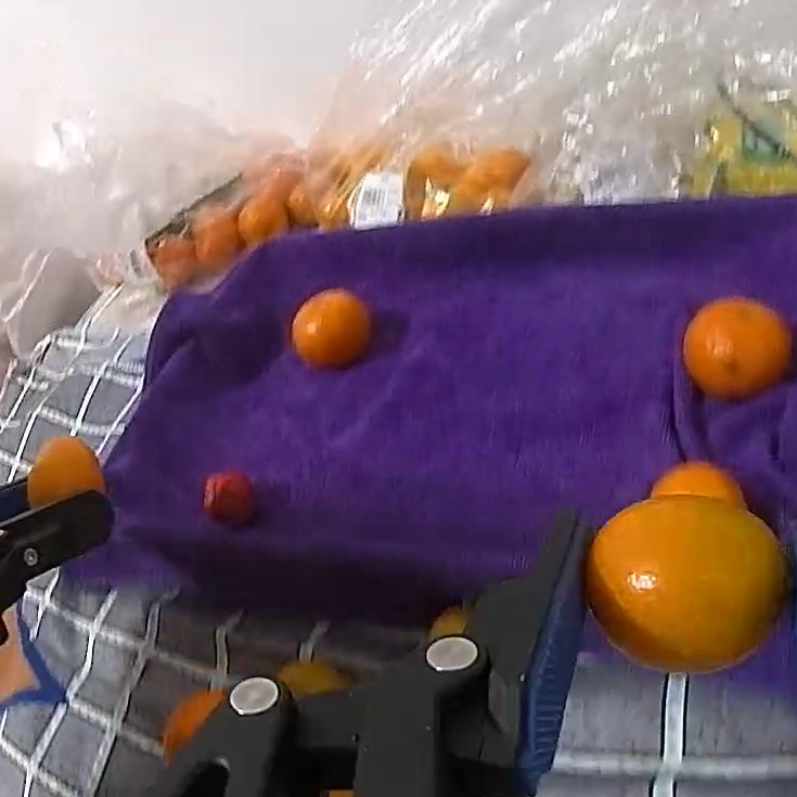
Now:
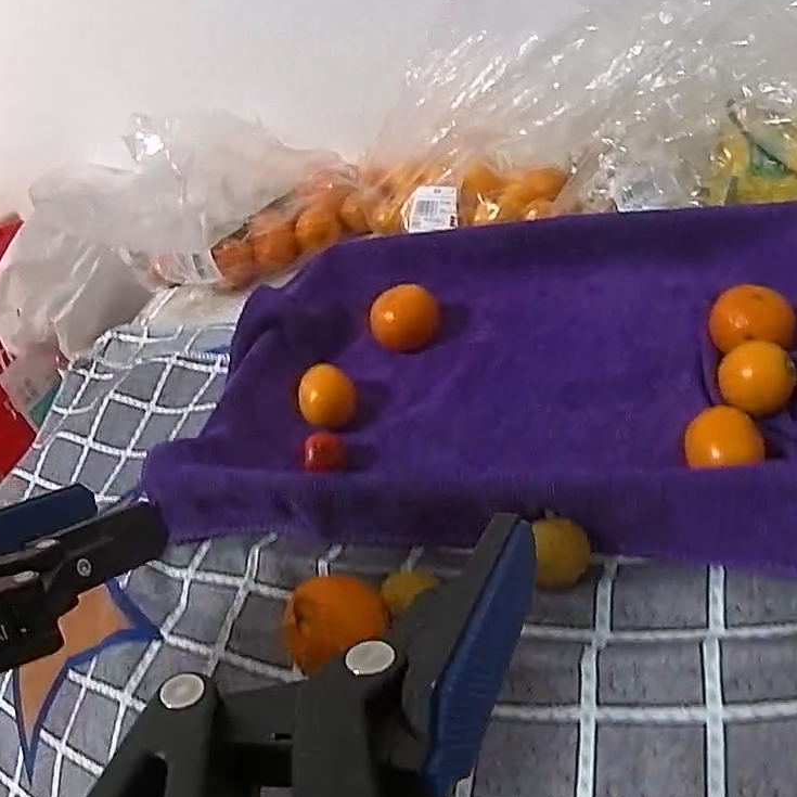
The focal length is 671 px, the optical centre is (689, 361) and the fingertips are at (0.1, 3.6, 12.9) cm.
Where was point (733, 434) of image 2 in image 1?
[709, 491]
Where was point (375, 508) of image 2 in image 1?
[284, 564]
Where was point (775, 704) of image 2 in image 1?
out of view
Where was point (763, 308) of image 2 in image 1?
[751, 330]
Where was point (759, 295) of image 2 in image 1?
[747, 313]
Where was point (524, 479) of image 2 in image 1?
[455, 536]
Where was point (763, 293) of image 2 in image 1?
[752, 310]
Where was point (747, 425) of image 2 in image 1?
[727, 481]
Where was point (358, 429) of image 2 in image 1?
[274, 464]
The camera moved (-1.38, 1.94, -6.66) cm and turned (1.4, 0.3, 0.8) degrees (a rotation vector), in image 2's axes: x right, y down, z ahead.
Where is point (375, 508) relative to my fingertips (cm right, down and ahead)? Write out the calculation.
Match in image 1: (284, 564)
Lens distortion: too large to triangulate
Depth by eye ≈ 25.3 cm
Right of the camera ≈ -13.1 cm
Down from the camera ≈ 6.1 cm
From the fingertips = (right, down, depth) - fingertips = (-13.1, 6.1, 25.3) - (0.1, 3.6, 12.9) = (-13.2, 2.5, 12.4) cm
Is that point where the fingertips would close? no
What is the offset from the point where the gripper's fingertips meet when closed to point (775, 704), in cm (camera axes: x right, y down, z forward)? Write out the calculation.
Match in image 1: out of view, so can't triangulate
Depth by eye ≈ 20.0 cm
Right of the camera ≈ 2.9 cm
Down from the camera ≈ 11.4 cm
From the fingertips = (right, down, depth) - fingertips = (2.9, 11.4, 20.0) - (0.1, 3.6, 12.9) = (2.8, 7.8, 7.1) cm
Is that point where the fingertips would close? no
